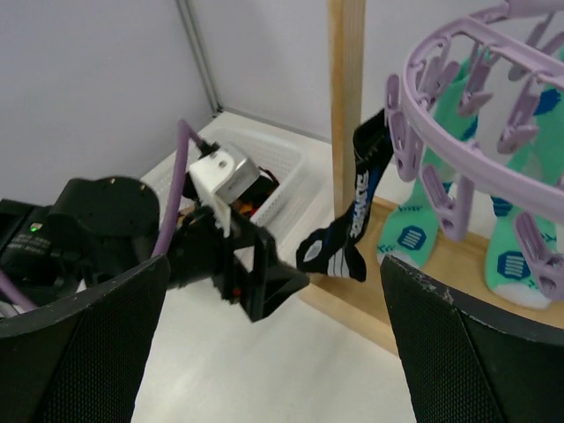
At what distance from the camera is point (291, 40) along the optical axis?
0.757 meters

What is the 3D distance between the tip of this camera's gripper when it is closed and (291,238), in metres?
0.534

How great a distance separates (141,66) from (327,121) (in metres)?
0.476

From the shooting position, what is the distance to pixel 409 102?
22.9cm

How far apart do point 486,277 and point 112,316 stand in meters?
0.591

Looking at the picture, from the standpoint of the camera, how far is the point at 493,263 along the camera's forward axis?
0.537m

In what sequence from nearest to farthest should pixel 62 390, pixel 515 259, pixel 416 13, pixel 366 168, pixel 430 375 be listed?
1. pixel 62 390
2. pixel 430 375
3. pixel 366 168
4. pixel 515 259
5. pixel 416 13

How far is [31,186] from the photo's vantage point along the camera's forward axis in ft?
2.440

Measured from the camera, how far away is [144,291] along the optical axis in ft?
0.400

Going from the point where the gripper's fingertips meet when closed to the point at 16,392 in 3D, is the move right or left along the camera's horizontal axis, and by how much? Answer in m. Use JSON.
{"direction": "left", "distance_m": 0.046}

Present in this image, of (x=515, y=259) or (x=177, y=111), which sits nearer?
(x=515, y=259)

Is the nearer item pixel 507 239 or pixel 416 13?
pixel 507 239

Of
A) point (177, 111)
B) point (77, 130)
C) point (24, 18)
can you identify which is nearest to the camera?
point (24, 18)

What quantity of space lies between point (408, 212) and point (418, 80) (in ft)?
1.097

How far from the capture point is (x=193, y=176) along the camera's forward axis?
285mm

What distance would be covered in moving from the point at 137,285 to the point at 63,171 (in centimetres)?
81.7

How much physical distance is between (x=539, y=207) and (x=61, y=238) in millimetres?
289

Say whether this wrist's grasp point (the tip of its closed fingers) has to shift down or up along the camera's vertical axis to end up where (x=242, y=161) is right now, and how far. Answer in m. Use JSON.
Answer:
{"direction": "up", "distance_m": 0.062}

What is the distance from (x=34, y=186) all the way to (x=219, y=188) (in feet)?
2.260

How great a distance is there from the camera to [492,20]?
330 millimetres

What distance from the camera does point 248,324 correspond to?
0.576 m

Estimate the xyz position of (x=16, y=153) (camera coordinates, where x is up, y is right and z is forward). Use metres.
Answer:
(0.124, -0.544, 0.698)

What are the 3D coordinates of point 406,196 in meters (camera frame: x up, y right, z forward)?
(0.038, 0.258, 0.714)

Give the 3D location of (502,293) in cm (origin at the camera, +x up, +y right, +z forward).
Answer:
(-12.2, 34.3, 53.0)

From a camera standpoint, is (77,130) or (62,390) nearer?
(62,390)

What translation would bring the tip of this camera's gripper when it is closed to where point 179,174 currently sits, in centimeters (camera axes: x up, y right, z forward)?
(5.0, -7.2, 10.7)

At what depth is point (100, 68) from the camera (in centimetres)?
76.7
